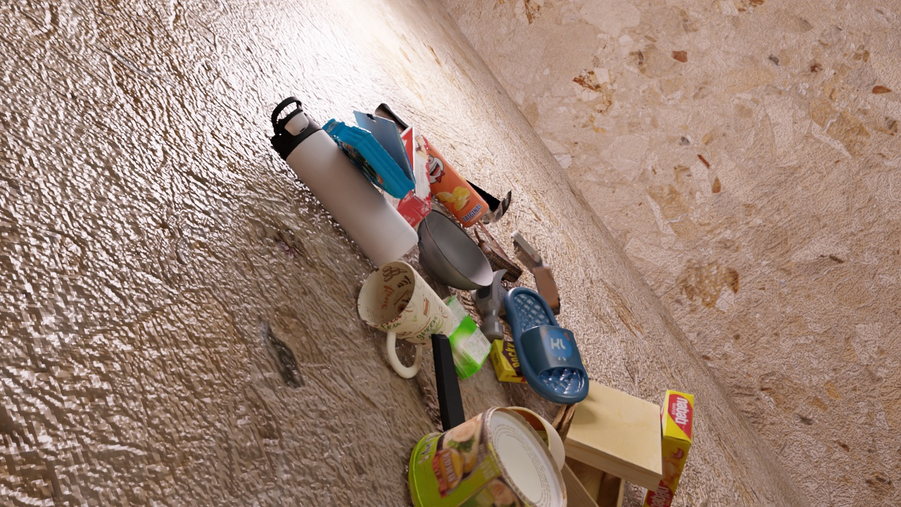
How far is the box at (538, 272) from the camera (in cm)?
120.0
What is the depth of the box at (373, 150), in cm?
87.3
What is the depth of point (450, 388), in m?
0.72
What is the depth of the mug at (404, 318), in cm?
74.3
